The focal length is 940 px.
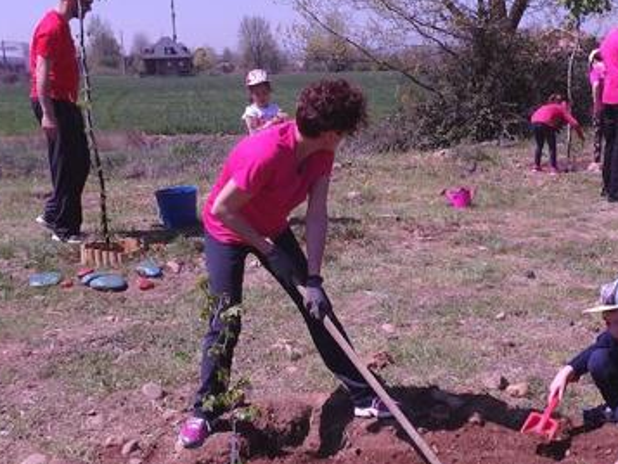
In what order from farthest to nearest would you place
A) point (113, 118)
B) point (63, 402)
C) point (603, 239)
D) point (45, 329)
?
point (113, 118)
point (603, 239)
point (45, 329)
point (63, 402)

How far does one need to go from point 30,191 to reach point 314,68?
7.39m

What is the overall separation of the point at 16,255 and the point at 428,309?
3.17 meters

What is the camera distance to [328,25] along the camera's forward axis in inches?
593

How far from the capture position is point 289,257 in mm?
3620

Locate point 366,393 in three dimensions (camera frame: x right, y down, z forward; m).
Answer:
(0.23, 0.64, 3.73)

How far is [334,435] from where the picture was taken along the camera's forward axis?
12.2 feet

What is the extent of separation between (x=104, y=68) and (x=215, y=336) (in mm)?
77265

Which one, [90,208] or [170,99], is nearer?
[90,208]

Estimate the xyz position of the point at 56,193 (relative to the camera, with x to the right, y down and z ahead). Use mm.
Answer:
(-1855, -286, 6896)

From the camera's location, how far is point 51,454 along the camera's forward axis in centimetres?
372

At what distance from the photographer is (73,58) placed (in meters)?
6.66

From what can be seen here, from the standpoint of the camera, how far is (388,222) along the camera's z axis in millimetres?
7665

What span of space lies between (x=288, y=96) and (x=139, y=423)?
30.4 metres

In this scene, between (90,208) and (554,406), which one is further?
(90,208)

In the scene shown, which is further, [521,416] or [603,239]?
[603,239]

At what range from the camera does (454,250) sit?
6.78 metres

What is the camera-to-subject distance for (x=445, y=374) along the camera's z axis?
14.0ft

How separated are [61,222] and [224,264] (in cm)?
378

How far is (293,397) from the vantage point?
13.0 feet

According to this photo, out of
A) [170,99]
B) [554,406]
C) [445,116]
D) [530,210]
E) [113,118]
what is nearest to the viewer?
[554,406]

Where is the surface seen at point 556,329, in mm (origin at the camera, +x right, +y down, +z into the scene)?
(1280, 506, 4899)

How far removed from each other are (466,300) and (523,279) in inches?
25.0
